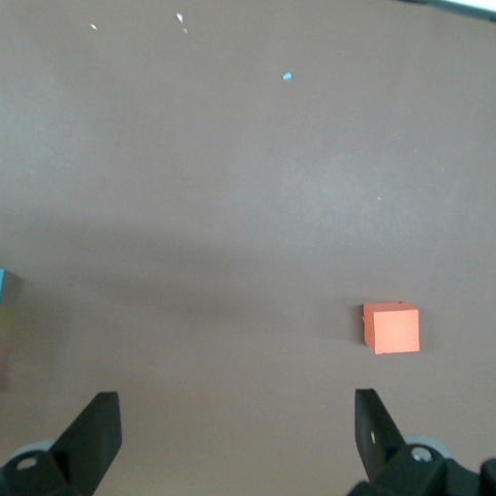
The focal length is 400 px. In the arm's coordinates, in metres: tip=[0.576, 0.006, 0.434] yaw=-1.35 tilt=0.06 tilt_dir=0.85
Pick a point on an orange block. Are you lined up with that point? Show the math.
Orange block: pixel (390, 322)
Going straight down, the gripper lands at: (265, 269)
Offset right in the picture ≈ 0.169 m
Offset up in the picture ≈ -0.067 m
Picture right, in the arm's axes = (cos(yaw), sin(yaw)) = (cos(-1.35), sin(-1.35)) = (0.219, -0.976)
Picture up, in the arm's axes = (-sin(yaw), cos(yaw)) = (0.976, 0.219)
Move = offset right · picture right + offset up · picture up = 0.169 · (0.219, -0.976) + (-0.067) · (0.976, 0.219) = (-0.028, -0.180) m
Goal = tip + move = (0.576, 0.006) + (-0.028, -0.180) = (0.548, -0.174) m
Distance to move = √((-0.028)² + (-0.180)²) = 0.182 m
Lined up (within 0.02 m)? 0.182 ≥ 0.02, so no
